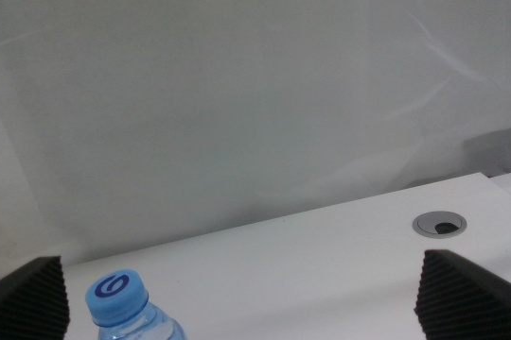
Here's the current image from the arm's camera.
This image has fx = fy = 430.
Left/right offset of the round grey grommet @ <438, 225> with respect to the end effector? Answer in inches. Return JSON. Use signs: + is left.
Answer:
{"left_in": -9.0}
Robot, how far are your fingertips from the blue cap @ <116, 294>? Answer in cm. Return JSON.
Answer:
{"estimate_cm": 12.8}
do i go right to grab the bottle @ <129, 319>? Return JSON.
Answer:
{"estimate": false}
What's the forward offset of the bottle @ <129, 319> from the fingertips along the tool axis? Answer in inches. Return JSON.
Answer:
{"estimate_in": 3.3}
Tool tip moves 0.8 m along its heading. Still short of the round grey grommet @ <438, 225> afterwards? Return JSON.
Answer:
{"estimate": false}
